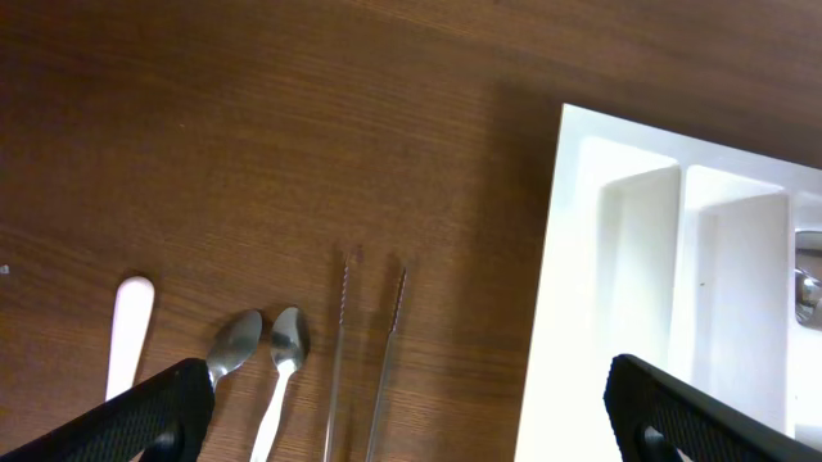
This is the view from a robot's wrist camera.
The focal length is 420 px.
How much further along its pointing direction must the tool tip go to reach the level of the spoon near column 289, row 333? 14.8 centimetres
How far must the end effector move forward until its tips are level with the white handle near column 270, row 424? 11.4 centimetres
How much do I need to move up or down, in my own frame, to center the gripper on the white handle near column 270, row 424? down 15.7 centimetres
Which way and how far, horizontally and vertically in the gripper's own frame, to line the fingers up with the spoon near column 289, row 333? left 8.1 centimetres and down 11.0 centimetres
